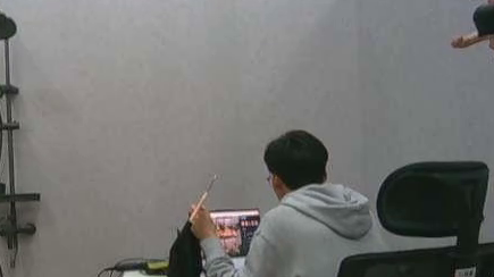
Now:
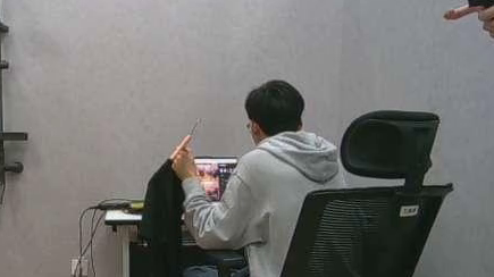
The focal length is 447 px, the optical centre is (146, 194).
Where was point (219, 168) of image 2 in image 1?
[240, 221]
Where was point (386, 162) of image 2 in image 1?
[432, 220]
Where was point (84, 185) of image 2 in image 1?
[99, 245]
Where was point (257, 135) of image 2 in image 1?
[279, 189]
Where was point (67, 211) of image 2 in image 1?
[82, 273]
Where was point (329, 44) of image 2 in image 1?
[347, 87]
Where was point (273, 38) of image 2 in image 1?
[287, 84]
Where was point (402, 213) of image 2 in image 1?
out of view
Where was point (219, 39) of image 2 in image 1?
[232, 88]
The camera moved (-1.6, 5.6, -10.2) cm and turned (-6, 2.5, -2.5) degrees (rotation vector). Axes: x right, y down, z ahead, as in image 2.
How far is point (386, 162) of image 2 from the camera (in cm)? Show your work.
Same point in image 1: (432, 220)
Lens distortion: small
Corrected for the turn = (432, 220) rotated by (6, -2.5, 2.5) degrees = (404, 185)
Shift in y = 185 - 162 = 23 px
Pixels from centre = 185 - 194 = -9 px
Depth = (focal length · move down - pixels from centre · move ahead) / shift = (447 · 5.6 - (-9) · (-10.2)) / 23 = (2503.2 - 91.8) / 23 = 2411.4 / 23 = 104.8 cm
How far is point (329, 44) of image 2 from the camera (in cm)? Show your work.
Same point in image 1: (347, 87)
Lens distortion: small
Corrected for the turn = (347, 87) rotated by (6, -2.5, 2.5) degrees = (335, 47)
Shift in x = 335 - 329 = 6 px, too small to triangulate
Estimated depth ≈ 237.8 cm
